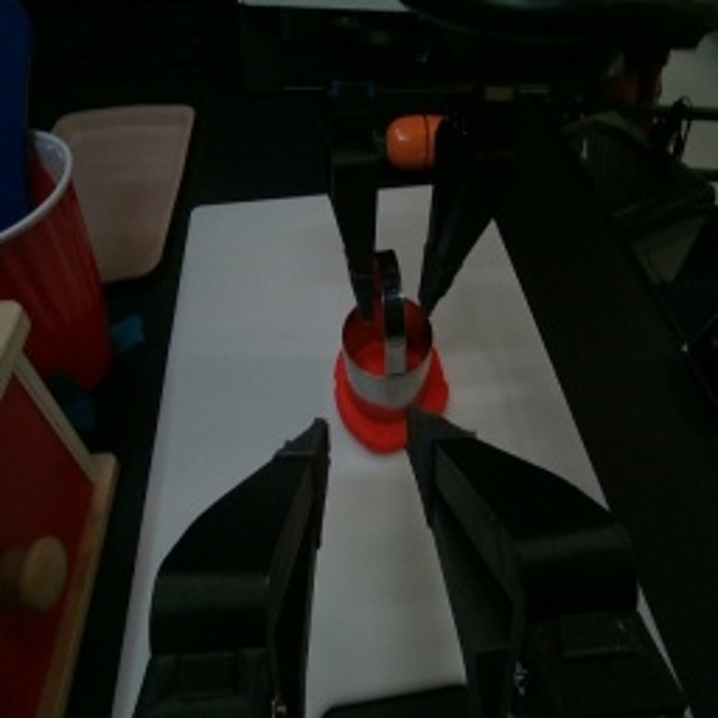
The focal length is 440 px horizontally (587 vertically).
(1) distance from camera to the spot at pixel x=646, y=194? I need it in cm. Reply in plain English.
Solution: Roughly 69 centimetres from the viewpoint.
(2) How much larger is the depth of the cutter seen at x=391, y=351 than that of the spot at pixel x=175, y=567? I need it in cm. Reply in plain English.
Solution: By about 16 centimetres.
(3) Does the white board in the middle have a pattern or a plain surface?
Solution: A plain surface
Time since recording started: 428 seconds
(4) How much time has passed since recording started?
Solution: 428 seconds
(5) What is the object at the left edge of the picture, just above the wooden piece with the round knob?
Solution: It is a red cup with a white rim.
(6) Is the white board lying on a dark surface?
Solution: Yes, it is.
